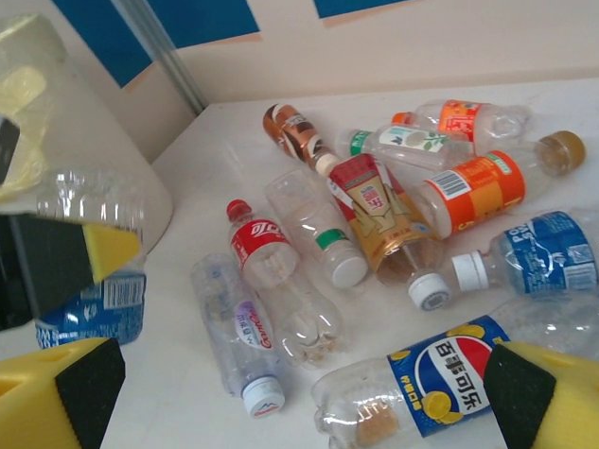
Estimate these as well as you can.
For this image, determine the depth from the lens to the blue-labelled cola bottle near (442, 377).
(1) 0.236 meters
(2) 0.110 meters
1
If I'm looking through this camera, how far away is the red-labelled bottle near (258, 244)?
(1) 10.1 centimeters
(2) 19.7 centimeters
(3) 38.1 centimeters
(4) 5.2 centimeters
3
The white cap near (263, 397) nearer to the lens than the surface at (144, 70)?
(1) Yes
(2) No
1
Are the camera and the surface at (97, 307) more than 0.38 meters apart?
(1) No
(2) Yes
1
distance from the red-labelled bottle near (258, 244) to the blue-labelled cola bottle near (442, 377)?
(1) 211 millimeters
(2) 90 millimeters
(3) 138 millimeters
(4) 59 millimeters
1
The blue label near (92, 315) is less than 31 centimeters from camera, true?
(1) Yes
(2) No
1
